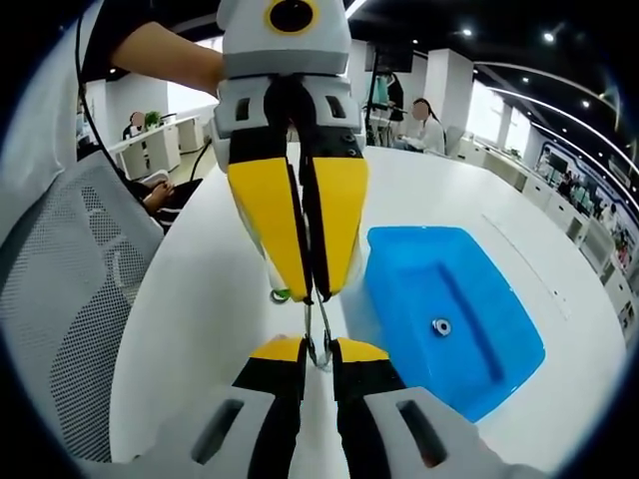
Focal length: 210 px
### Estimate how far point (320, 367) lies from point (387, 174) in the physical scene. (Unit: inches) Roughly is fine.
~17in

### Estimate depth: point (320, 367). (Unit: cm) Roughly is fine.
It's about 13cm away.

